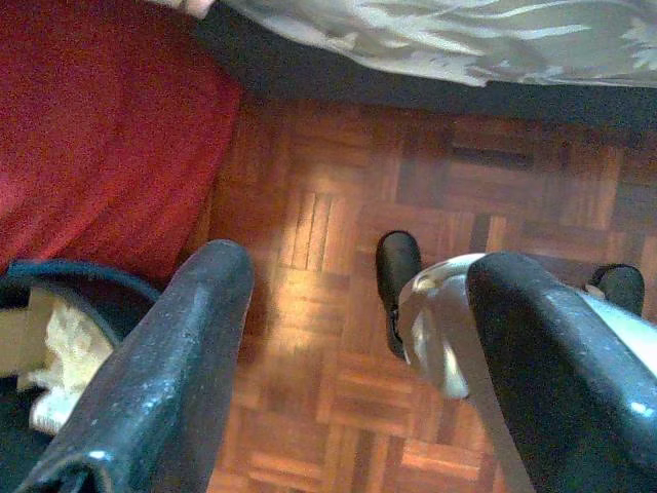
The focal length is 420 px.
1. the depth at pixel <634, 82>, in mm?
Approx. 419 millimetres.
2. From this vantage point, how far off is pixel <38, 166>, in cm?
Approx. 34.7 centimetres.
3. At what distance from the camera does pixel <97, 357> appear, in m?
Approx. 0.528 metres.
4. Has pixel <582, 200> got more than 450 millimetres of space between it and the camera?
Yes.
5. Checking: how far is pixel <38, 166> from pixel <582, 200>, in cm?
Approx. 69.4 centimetres.
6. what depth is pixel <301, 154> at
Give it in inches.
Approx. 25.9 inches.
